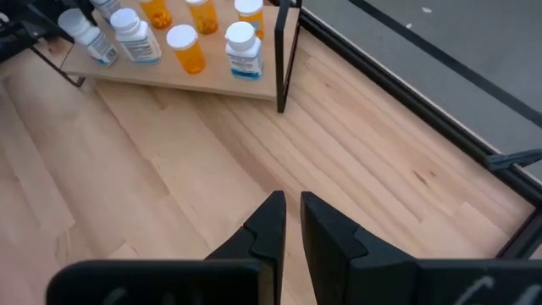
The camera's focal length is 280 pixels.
Is it more than 10 in from the camera to the surface at <387, 137>? Answer yes or no. Answer: Yes.
Does the gap between the lens and the surface at <262, 29> exceed 23 in? Answer yes or no. Answer: No.
Could you estimate how far the surface at <428, 179> is from the camera? Answer: 16.3 in.
Is the surface at <110, 218> out past 20 in from the camera? Answer yes or no. Answer: No.
Does the surface at <246, 60> or the surface at <417, 89> sit farther from the camera? Answer: The surface at <417, 89>.
Checking: how far is the surface at <277, 156> from my camera right now? Answer: 17.5 in.
